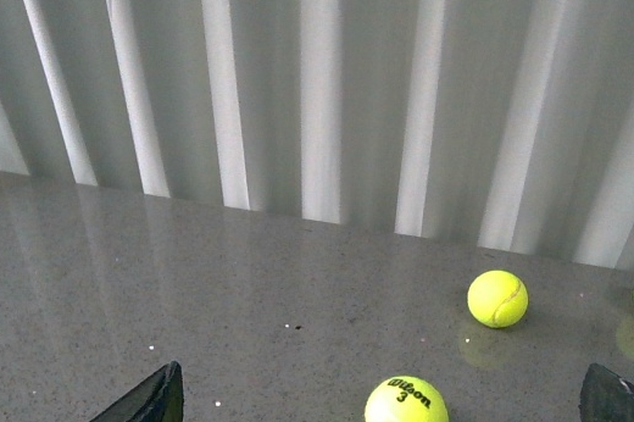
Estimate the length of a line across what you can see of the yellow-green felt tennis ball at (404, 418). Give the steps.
Physical span ≈ 6.6 cm
Opposite edges: (365, 418), (448, 418)
Span in the image = 448 - 365 = 83 px
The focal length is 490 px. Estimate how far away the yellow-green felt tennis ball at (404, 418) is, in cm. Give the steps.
Depth = focal length * physical span / span in the image = 490 * 6.6 / 83 = 39.0 cm
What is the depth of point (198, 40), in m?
0.684
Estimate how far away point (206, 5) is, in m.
0.652
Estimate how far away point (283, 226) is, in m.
0.778
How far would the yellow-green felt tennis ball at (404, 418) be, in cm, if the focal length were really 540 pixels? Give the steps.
Depth = focal length * physical span / span in the image = 540 * 6.6 / 83 = 42.9 cm
